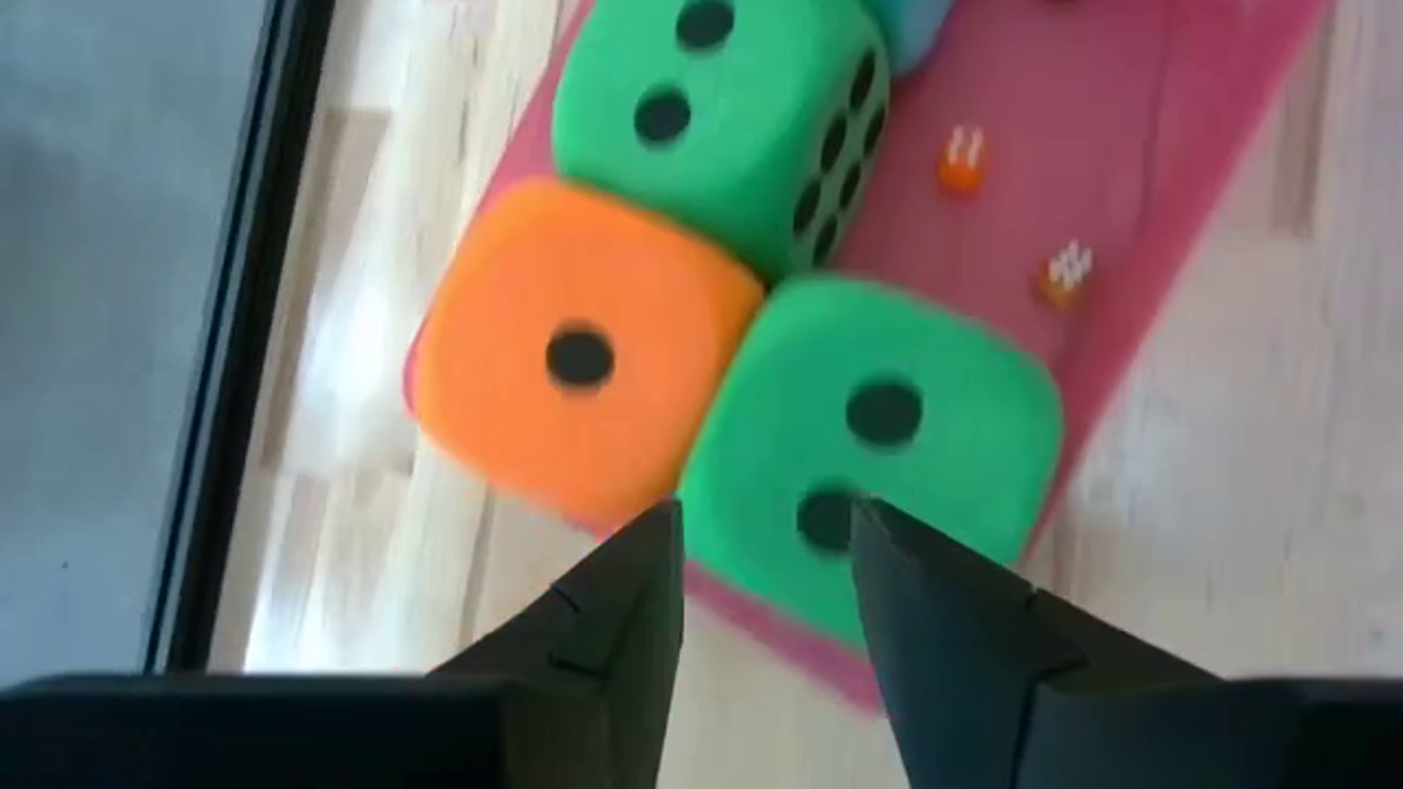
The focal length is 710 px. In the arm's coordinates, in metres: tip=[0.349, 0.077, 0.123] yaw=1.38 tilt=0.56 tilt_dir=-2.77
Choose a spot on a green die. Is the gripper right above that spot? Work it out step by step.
Green die: pixel (884, 404)
Spot straight below the gripper: (828, 512)
Offset right in the picture: about 0.013 m
Offset up in the picture: about 0.024 m
Picture right, in the arm's axes = (cos(yaw), sin(yaw)) = (cos(1.38), sin(1.38)) = (0.190, 0.982)
Picture up, in the arm's axes = (-sin(yaw), cos(yaw)) = (-0.982, 0.190)
Move = offset right * picture right + offset up * picture up = 0.013 * (0.190, 0.982) + 0.024 * (-0.982, 0.190) = (-0.021, 0.017) m
New position = tip + move = (0.349, 0.077) + (-0.021, 0.017) = (0.328, 0.094) m
Distance to move = sqrt((-0.021)^2 + 0.017^2) = 0.027 m
Lined up (within 0.02 m)? 0.027 >= 0.02, so no
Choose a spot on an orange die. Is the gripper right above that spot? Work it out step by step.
Orange die: pixel (592, 310)
Spot straight below the gripper: (828, 512)
Offset right in the picture: about -0.057 m
Offset up in the picture: about 0.049 m
Picture right, in the arm's axes = (cos(yaw), sin(yaw)) = (cos(1.38), sin(1.38)) = (0.190, 0.982)
Picture up, in the arm's axes = (-sin(yaw), cos(yaw)) = (-0.982, 0.190)
Move = offset right * picture right + offset up * picture up = -0.057 * (0.190, 0.982) + 0.049 * (-0.982, 0.190) = (-0.059, -0.047) m
New position = tip + move = (0.349, 0.077) + (-0.059, -0.047) = (0.290, 0.030) m
Distance to move = sqrt((-0.059)^2 + (-0.047)^2) = 0.075 m
Lined up (within 0.02 m)? 0.075 >= 0.02, so no
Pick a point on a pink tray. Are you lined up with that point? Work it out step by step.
Pink tray: pixel (1112, 90)
Spot straight below the gripper: (828, 512)
Offset right in the picture: about 0.081 m
Offset up in the picture: about 0.133 m
Picture right, in the arm's axes = (cos(yaw), sin(yaw)) = (cos(1.38), sin(1.38)) = (0.190, 0.982)
Picture up, in the arm's axes = (-sin(yaw), cos(yaw)) = (-0.982, 0.190)
Move = offset right * picture right + offset up * picture up = 0.081 * (0.190, 0.982) + 0.133 * (-0.982, 0.190) = (-0.115, 0.105) m
New position = tip + move = (0.349, 0.077) + (-0.115, 0.105) = (0.234, 0.182) m
Distance to move = sqrt((-0.115)^2 + 0.105^2) = 0.156 m
Lined up (within 0.02 m)? 0.156 >= 0.02, so no
